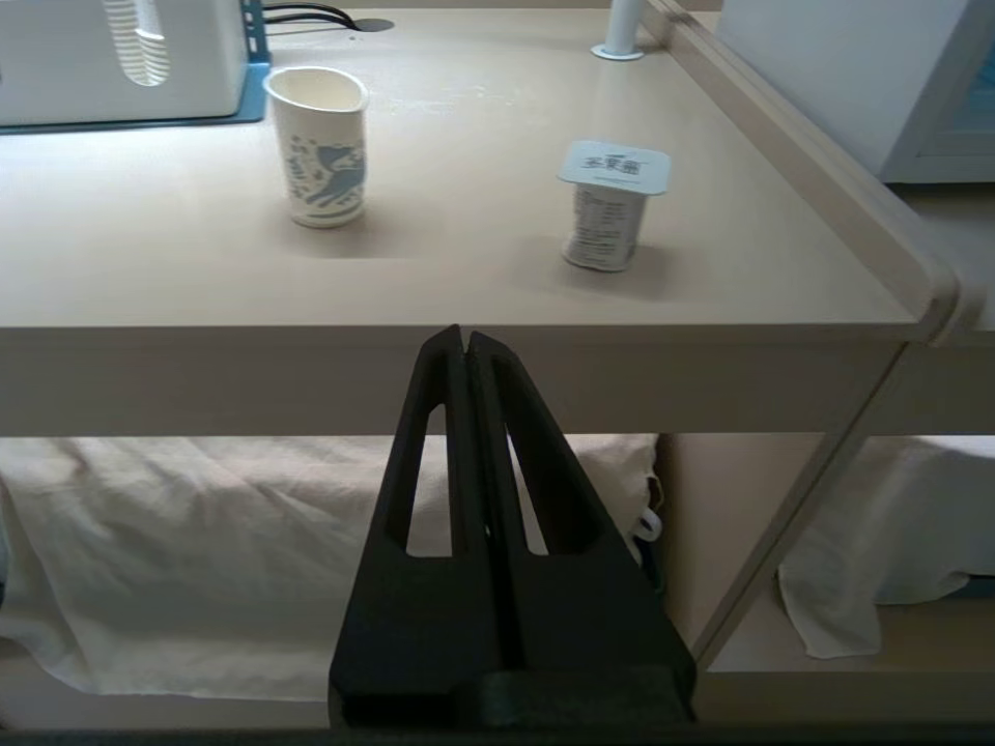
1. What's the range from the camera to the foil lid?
40.3 centimeters
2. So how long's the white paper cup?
10.8 centimeters
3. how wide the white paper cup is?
5.9 centimeters
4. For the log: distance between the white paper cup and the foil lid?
18.0 centimeters
